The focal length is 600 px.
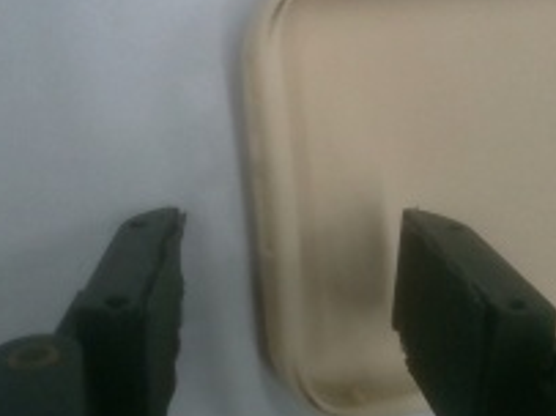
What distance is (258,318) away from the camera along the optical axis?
0.366ft

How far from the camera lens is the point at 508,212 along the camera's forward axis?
4.74 inches

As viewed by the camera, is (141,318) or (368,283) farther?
(368,283)

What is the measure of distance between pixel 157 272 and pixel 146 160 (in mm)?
33

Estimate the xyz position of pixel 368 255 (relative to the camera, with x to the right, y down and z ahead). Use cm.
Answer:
(1.7, 0.9, 11.5)

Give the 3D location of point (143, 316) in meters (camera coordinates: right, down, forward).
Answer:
(-0.015, 0.012, 0.066)

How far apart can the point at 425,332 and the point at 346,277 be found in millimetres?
31

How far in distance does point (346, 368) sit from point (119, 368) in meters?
0.060

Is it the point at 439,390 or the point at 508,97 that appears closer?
the point at 439,390

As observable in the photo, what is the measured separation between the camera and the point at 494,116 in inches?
4.60

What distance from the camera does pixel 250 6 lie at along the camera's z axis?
0.336 feet

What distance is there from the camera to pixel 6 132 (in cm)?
9.5

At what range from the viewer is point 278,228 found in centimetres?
10.8

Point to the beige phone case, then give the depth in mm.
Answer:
[532,119], 119 mm

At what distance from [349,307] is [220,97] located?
0.153 feet

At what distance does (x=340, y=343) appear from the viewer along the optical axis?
0.115 m

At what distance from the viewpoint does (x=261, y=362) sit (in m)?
0.113

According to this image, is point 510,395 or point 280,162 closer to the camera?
point 510,395
